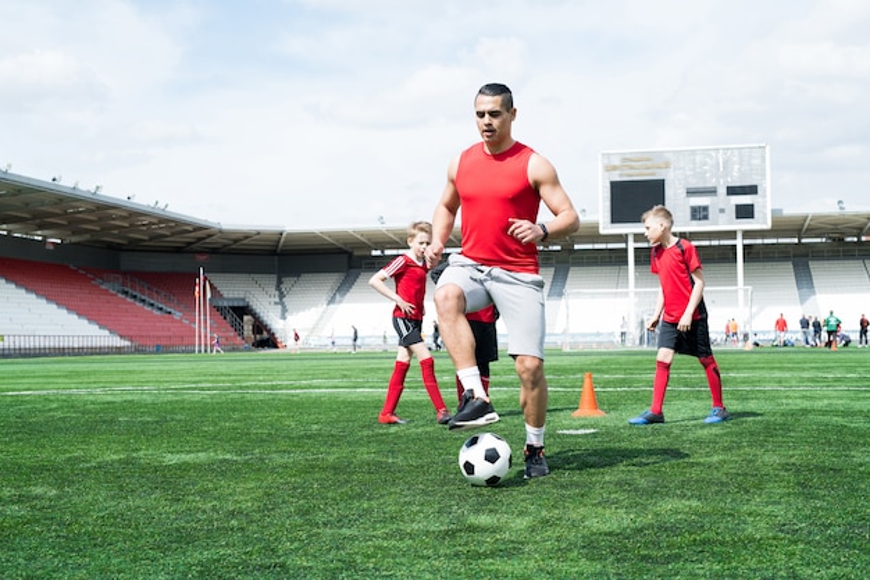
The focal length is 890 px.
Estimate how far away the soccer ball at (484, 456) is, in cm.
442.6
